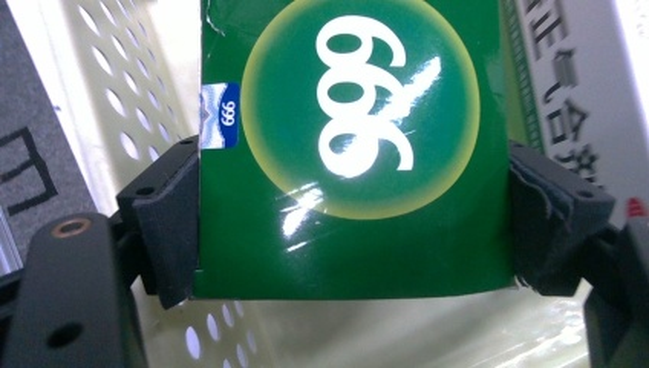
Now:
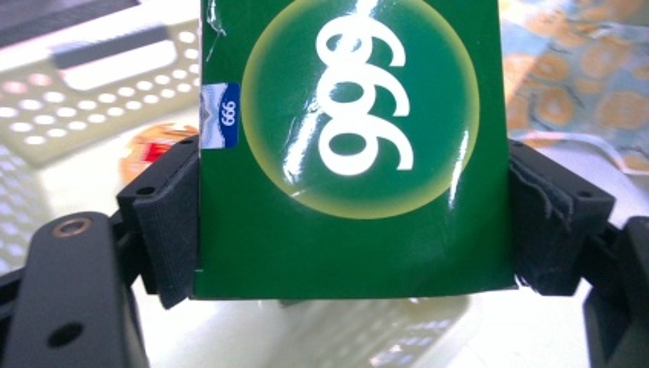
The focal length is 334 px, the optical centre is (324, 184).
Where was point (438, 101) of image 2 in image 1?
moved
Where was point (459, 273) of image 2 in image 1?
on the gripper
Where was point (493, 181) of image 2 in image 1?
moved
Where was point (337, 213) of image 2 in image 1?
moved
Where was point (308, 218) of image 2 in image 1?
moved
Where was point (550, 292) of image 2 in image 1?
on the gripper
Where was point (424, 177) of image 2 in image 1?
moved
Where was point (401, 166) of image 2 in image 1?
moved
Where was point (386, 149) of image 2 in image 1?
moved
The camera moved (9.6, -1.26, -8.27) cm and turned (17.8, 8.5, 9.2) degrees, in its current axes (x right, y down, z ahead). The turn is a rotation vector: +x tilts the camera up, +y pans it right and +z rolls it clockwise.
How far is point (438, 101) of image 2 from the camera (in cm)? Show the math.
Same point in image 1: it moved, so can't triangulate
Depth by eye ~ 6.9 cm
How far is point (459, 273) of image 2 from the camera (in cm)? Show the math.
Same point in image 1: it moves with the camera, so can't triangulate
Depth by eye ~ 6.5 cm
